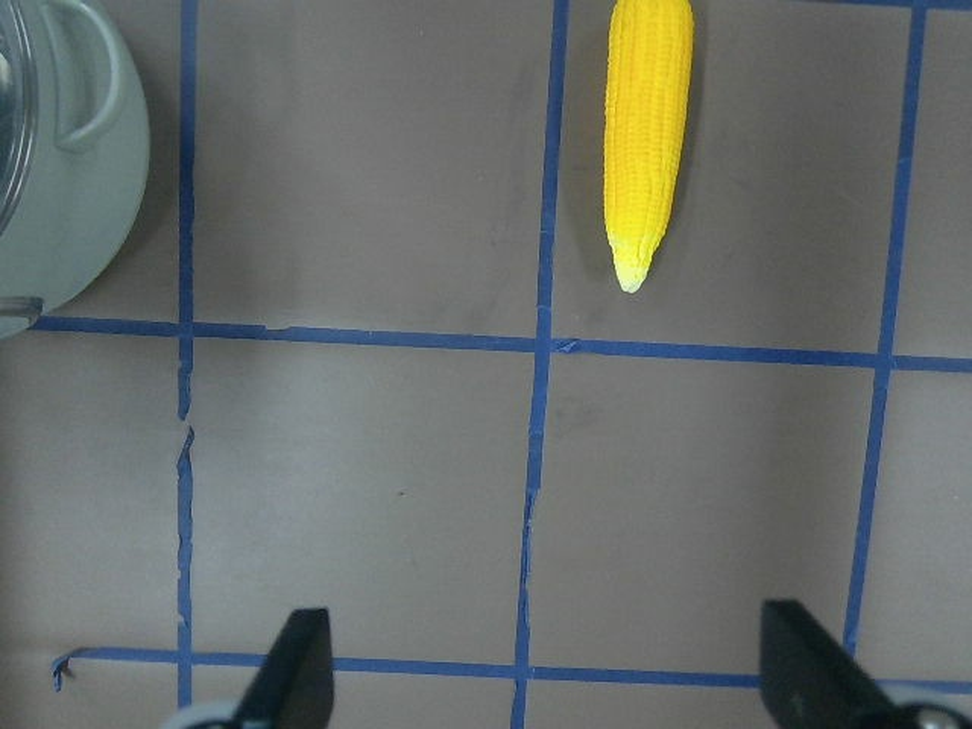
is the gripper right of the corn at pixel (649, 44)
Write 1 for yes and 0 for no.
0
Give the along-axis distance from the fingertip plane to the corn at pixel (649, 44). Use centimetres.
28.3 cm
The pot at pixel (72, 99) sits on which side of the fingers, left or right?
left
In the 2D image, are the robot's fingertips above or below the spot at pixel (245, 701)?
above
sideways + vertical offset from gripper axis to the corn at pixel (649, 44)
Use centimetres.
8.0 cm right, then 22.1 cm up
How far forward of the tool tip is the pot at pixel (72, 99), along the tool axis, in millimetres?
204 mm
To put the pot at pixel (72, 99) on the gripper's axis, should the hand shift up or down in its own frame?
up
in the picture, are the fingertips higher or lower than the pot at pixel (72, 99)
lower
